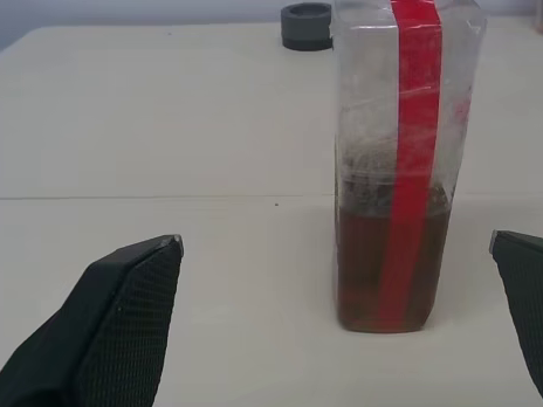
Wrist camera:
With point (149,269) set to zero depth, point (399,242) sits at 84mm.
Comparing how far point (542,12) and point (365,200) are from the camera, the nearer is point (365,200).
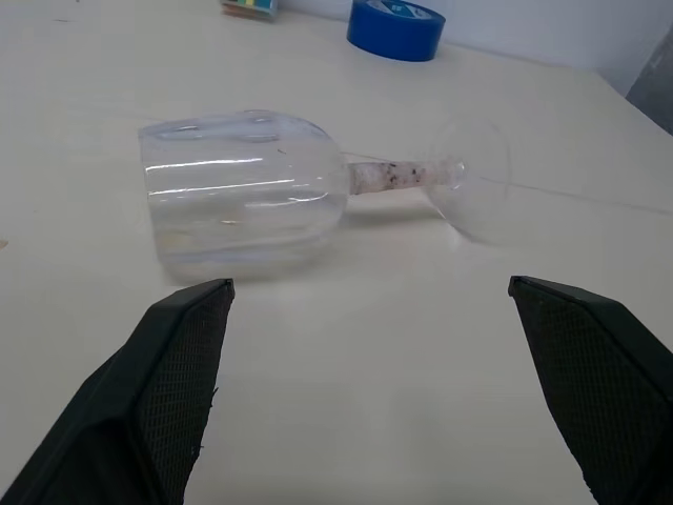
With point (403,303) set to zero depth, point (341,45) sits at 312mm.
Comparing how far point (177,476) and point (386,215) are from the camera, the nearer is point (177,476).
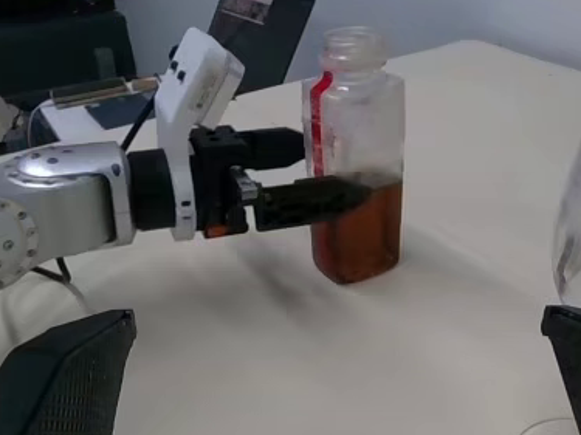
With point (211,164) set to zero depth, point (126,87) sits at 604mm.
